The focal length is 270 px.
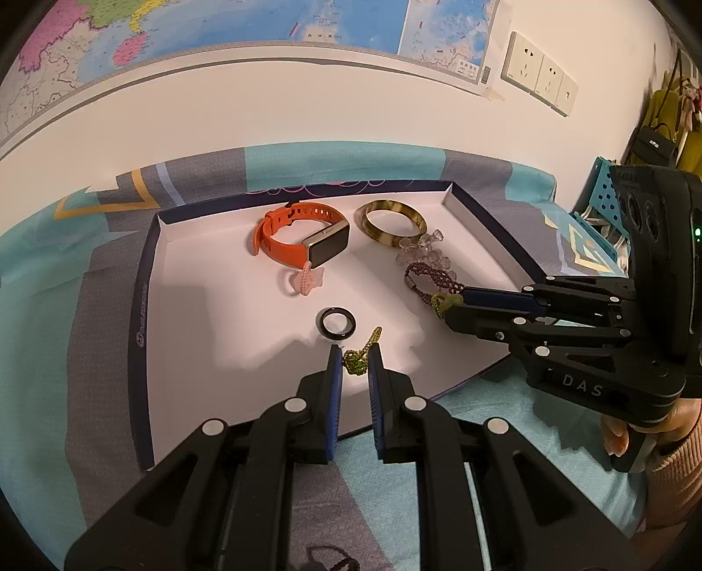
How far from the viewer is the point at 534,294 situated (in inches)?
5.69

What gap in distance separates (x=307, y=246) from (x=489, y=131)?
1.183 ft

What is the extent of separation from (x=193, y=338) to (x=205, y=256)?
71 millimetres

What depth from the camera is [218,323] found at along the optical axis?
15.1 centimetres

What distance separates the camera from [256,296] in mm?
169

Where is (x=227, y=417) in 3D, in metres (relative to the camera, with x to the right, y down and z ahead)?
(-0.064, 0.069, 0.116)

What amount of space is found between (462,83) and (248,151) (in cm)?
28.3

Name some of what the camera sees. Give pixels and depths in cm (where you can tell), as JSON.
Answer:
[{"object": "clear crystal bracelet", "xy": [424, 251]}, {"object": "orange smartwatch", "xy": [299, 240]}, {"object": "patterned cloth", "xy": [66, 308]}, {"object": "green bead charm", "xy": [354, 363], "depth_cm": 12.7}, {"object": "black ring", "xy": [336, 323]}, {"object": "brown bangle", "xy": [391, 220]}]

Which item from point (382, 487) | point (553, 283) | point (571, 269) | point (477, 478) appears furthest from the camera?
point (571, 269)

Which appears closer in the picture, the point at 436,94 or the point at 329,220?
the point at 329,220

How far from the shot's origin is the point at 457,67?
242 mm

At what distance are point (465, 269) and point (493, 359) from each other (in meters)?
0.09

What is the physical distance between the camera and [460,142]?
13.14 inches

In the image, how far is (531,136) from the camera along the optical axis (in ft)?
1.20

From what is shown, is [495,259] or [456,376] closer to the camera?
[456,376]

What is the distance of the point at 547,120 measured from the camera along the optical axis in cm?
34.5

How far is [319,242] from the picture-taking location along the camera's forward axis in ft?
0.59

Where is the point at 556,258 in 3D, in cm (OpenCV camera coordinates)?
(25.9, -3.1, 27.0)
